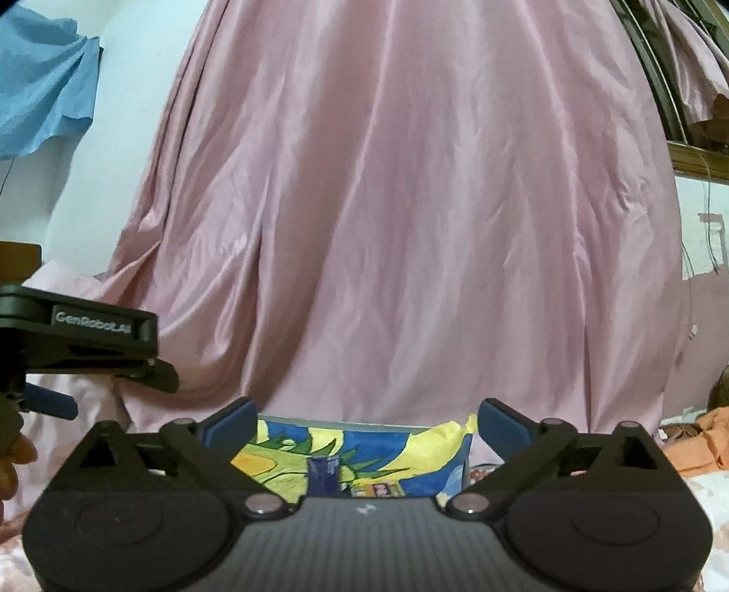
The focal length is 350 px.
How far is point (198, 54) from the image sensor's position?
57.3 cm

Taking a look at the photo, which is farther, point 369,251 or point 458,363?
point 369,251

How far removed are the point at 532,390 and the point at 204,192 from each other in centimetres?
68.0

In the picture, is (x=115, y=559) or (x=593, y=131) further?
(x=593, y=131)

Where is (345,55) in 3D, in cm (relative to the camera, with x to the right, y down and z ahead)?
(-3.6, -46.4, 56.5)

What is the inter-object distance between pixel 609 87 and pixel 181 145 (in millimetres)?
810

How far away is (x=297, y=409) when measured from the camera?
580 millimetres

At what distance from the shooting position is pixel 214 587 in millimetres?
32

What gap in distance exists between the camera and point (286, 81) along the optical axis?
0.547 m

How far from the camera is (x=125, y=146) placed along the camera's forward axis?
2.860 feet

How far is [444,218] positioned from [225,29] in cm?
64.4

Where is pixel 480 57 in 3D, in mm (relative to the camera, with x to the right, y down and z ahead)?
(201, -423, 492)

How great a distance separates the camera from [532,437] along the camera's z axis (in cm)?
8.5

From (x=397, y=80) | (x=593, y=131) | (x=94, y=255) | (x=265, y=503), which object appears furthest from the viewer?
(x=94, y=255)

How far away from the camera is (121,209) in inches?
33.71

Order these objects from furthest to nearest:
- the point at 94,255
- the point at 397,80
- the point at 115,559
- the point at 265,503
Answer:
1. the point at 94,255
2. the point at 397,80
3. the point at 265,503
4. the point at 115,559

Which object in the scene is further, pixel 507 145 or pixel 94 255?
pixel 94 255

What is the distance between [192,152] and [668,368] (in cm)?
95.1

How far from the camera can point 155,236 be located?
54.1 cm

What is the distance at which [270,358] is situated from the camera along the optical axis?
0.572m

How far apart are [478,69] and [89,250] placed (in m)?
1.192

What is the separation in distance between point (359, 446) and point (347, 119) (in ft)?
1.821

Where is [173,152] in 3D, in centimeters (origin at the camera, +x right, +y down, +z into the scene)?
(-35.8, -27.6, 55.6)
